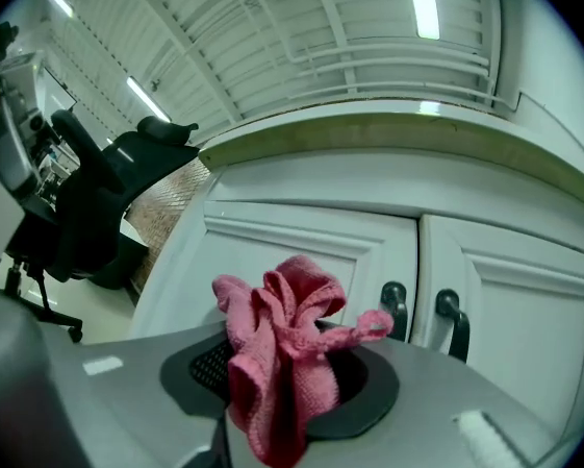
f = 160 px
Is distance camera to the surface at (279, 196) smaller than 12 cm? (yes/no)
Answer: No
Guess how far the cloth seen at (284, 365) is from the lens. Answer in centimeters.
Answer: Approx. 6.4 cm
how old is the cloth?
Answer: can't tell from a photo
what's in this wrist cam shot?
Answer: A crumpled pink cloth is held at the gripper in front of white cabinets with dark handles, with a black chair off to the left.
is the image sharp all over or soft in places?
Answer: soft and blurry near the bottom edges
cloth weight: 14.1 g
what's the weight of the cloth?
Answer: The cloth weighs 14.1 g.
